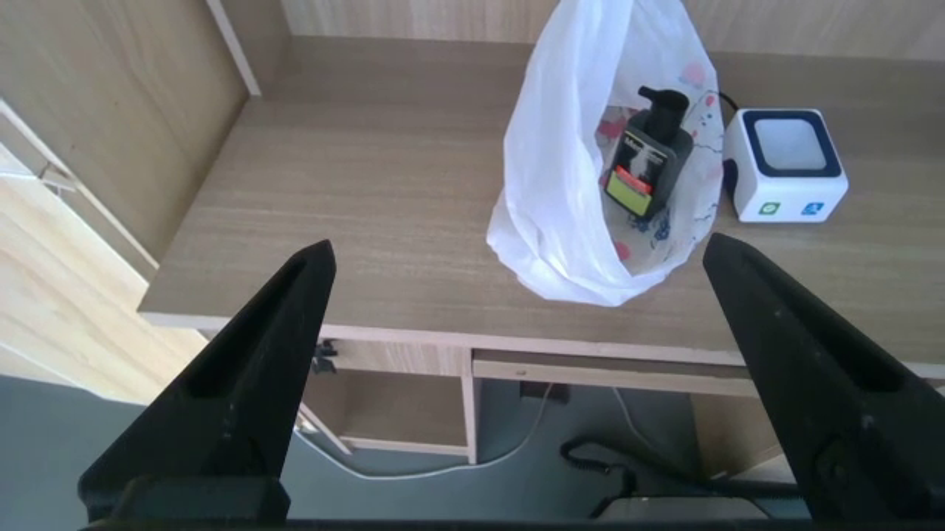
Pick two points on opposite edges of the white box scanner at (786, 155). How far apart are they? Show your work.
True size ≈ 11.8 cm
Edge pixels: (786, 109), (786, 221)
Apparent size = 221 - 109 = 112 px
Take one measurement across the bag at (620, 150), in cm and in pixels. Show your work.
True size ≈ 21.1 cm
Edge pixels: (507, 131), (720, 168)
Apparent size = √((720 - 507)² + (168 - 131)²) = 216 px
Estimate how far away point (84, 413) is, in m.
1.15
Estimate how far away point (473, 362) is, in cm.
52.1
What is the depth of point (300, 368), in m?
0.11
